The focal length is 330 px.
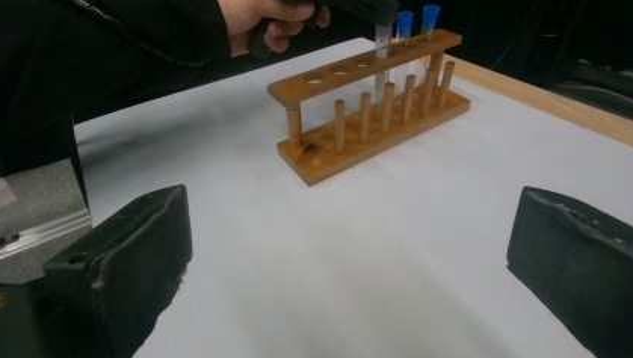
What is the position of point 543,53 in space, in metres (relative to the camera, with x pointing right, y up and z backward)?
(1.008, 0.558, -1.455)

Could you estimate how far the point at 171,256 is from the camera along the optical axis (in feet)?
0.259

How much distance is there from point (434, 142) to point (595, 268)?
32.2 centimetres

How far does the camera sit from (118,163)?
0.375m

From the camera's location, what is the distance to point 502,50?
1406 mm

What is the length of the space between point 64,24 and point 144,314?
0.296 metres

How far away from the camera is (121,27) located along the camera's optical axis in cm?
27.8

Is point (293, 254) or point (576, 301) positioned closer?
point (576, 301)

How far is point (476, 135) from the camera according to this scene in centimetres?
37.7

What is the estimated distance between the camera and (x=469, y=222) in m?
0.283

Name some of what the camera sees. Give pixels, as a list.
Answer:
- rack (373,126)

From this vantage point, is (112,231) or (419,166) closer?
(112,231)

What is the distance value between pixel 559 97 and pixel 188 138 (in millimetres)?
514

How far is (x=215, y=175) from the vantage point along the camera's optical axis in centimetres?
34.9

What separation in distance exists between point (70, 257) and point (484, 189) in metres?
0.326

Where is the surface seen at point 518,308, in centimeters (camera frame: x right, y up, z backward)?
(13.9, -9.0, -22.4)

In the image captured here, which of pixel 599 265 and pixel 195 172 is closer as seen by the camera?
pixel 599 265

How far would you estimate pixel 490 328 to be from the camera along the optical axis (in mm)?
216
